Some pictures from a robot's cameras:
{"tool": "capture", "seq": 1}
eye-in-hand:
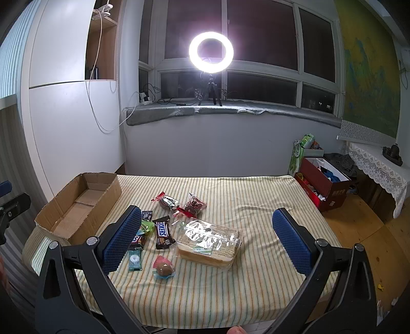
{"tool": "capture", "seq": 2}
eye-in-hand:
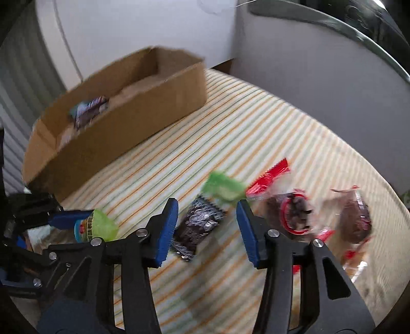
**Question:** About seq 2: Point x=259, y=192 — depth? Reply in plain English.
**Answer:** Depth: 11.8 centimeters.

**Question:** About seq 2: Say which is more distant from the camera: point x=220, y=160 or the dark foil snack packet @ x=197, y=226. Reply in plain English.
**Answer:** The farther one is point x=220, y=160.

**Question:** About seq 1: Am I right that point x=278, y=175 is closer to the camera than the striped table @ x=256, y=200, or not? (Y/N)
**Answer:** N.

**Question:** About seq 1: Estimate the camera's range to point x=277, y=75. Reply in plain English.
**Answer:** Estimated at 138.5 centimeters.

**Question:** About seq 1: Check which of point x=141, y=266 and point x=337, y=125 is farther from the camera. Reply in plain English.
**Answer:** The more distant is point x=337, y=125.

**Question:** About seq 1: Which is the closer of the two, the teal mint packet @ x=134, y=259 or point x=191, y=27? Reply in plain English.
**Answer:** Should be the teal mint packet @ x=134, y=259.

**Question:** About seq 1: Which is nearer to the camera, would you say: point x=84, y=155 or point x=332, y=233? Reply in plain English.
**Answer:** point x=332, y=233

